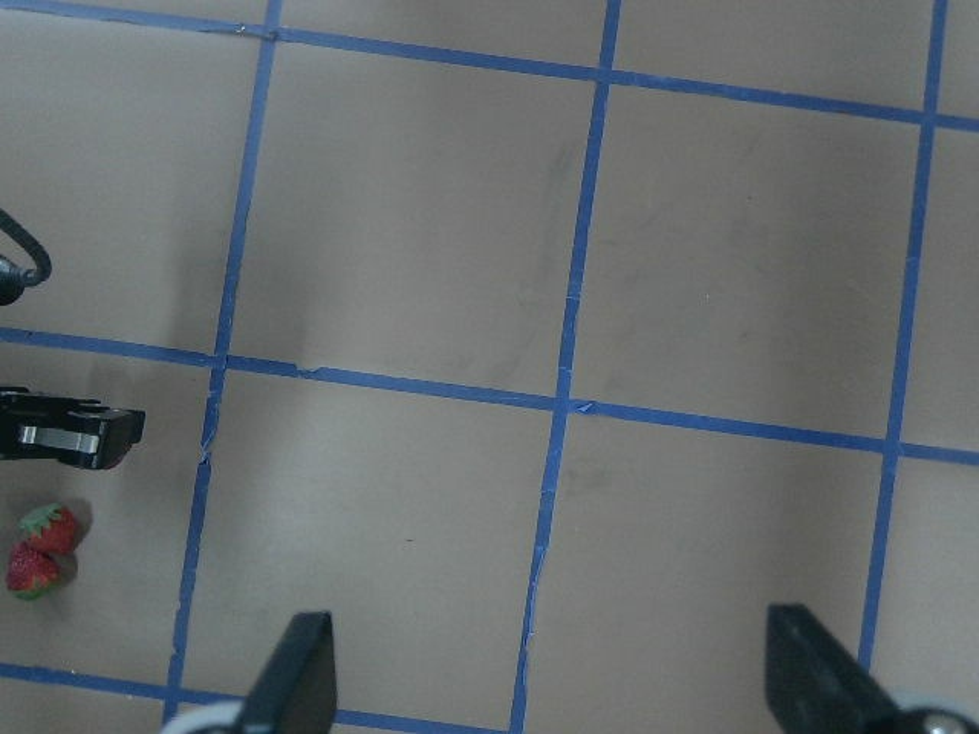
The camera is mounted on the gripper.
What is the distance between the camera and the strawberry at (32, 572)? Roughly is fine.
The range from the camera to the strawberry at (32, 572) is 0.47 meters.
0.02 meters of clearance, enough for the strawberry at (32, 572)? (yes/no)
no
